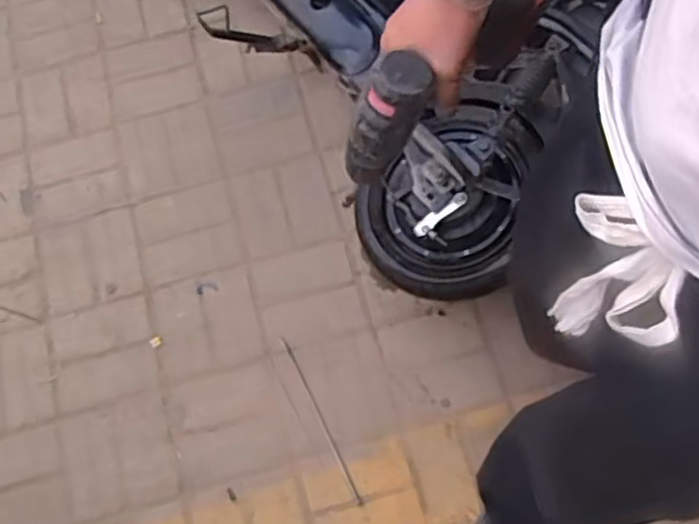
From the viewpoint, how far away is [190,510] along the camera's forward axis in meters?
1.184

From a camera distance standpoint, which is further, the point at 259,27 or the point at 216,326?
the point at 259,27

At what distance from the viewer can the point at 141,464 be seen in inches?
48.03

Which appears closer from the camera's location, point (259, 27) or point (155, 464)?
point (155, 464)

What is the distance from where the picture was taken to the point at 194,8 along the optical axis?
1.542 meters

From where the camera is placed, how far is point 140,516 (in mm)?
1194

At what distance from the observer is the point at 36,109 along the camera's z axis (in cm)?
150.6

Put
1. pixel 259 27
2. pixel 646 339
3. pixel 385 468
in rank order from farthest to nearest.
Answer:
pixel 259 27
pixel 385 468
pixel 646 339

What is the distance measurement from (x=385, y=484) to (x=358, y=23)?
806 millimetres

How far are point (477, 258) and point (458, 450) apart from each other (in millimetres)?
340

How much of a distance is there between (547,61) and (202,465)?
0.888 m

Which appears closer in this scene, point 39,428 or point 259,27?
point 39,428

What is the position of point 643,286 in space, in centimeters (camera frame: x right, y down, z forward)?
(19.3, 1.6, 44.7)

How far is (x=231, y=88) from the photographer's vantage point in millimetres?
1483

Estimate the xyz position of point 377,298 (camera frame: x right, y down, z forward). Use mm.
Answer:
(53, 68, 1300)

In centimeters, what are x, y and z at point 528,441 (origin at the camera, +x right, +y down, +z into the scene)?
(20.1, 20.2, 76.4)

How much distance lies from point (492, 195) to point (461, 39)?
60.6 cm

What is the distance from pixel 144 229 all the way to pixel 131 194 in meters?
0.082

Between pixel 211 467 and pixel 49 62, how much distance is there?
945 millimetres

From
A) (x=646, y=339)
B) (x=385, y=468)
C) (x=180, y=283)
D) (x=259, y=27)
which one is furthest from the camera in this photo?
(x=259, y=27)

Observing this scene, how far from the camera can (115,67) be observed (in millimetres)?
1522

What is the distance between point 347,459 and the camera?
1199 mm

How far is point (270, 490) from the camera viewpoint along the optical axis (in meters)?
1.186
